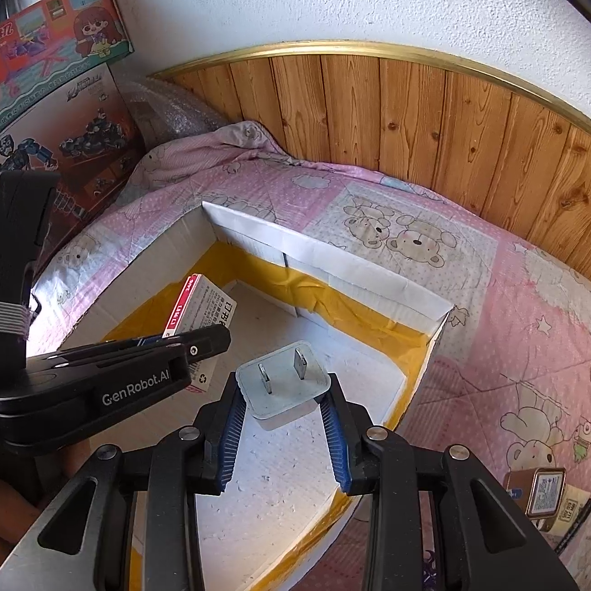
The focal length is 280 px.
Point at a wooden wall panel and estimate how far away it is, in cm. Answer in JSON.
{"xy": [418, 117], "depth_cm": 29.0}
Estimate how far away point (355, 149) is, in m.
0.397
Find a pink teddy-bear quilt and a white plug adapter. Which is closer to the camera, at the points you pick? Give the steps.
Pink teddy-bear quilt: pixel (509, 291), depth ≈ 26.5 cm
White plug adapter: pixel (282, 386), depth ≈ 10.2 cm
Depths: 10.2 < 26.5
Answer: white plug adapter
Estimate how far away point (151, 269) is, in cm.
22.6
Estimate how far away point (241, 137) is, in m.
0.460
